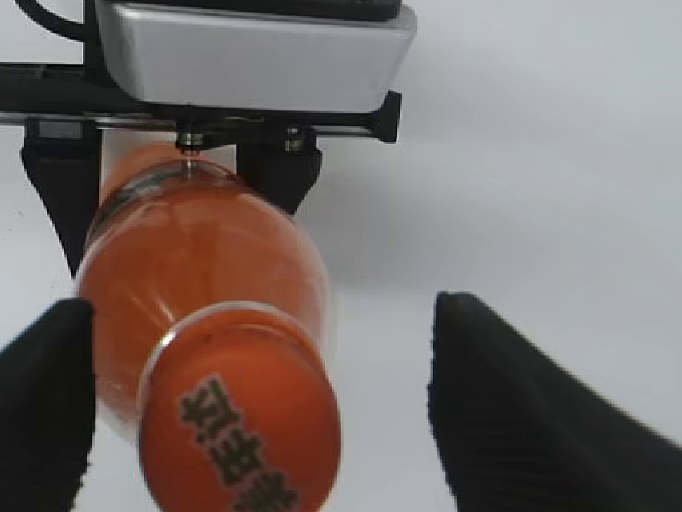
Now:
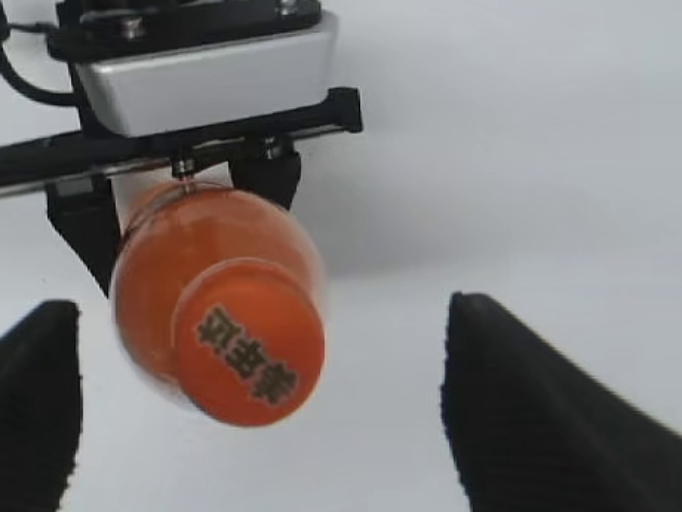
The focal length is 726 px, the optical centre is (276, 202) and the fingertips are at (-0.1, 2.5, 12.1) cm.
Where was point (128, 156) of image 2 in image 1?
[129, 110]
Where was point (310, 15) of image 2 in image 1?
[388, 7]
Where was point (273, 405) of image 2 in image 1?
out of view
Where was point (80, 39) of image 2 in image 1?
out of view
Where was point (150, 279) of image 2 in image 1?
[129, 280]
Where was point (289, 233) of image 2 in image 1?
[302, 256]
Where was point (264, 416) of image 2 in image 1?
out of view
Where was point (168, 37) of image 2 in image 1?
out of view
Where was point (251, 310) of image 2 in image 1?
[256, 392]
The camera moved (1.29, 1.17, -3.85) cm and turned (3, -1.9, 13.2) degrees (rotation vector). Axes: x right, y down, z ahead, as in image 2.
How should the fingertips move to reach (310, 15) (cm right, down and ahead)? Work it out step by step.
Match in image 1: (388, 7)
Lens distortion: small
Without the rotation = (388, 7) rotated by (-3, 1.9, -13.2) degrees = (368, 23)
Shift in x = 368 - 310 = 58 px
Pixels from centre = 368 - 276 = 92 px
Depth = (focal length * move right - pixels from centre * move ahead) / shift = (726 * 1.29 - 92 * (-3.85)) / 58 = (936.54 - (-354.2)) / 58 = 1290.74 / 58 = 22.3 cm
Right of the camera = (x - centre x) * depth / focal length = (310 - 276) * 22.3 / 726 = 1.0 cm
Down from the camera = (y - centre y) * depth / focal length = (15 - 202) * 22.3 / 726 = -5.7 cm
From the fingertips = (right, down, depth) - fingertips = (1.0, -5.7, 22.3) - (-0.1, 2.5, 12.1) = (1.1, -8.2, 10.2) cm
Between the fingers? no
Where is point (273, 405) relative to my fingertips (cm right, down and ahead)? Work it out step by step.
Match in image 1: out of view, so can't triangulate
Depth: about 14.8 cm
Right of the camera = (x - centre x) * depth / focal length = (273 - 276) * 14.8 / 726 = -0.1 cm
Down from the camera = (y - centre y) * depth / focal length = (405 - 202) * 14.8 / 726 = 4.1 cm
From the fingertips = (right, down, depth) - fingertips = (-0.1, 4.1, 14.8) - (-0.1, 2.5, 12.1) = (0.0, 1.6, 2.7) cm
Between the fingers? no
